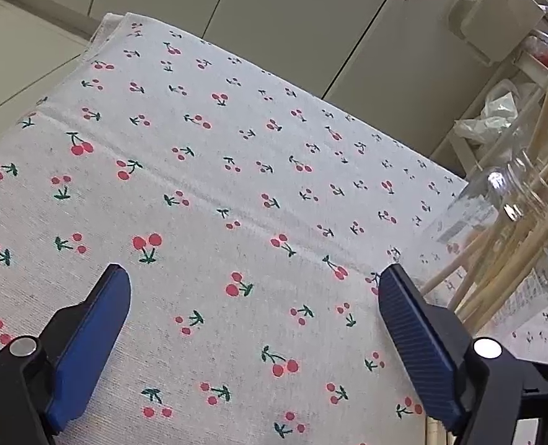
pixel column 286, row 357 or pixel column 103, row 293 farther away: pixel column 286, row 357
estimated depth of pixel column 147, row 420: 12.0 centimetres
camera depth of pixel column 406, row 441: 16.6 centimetres
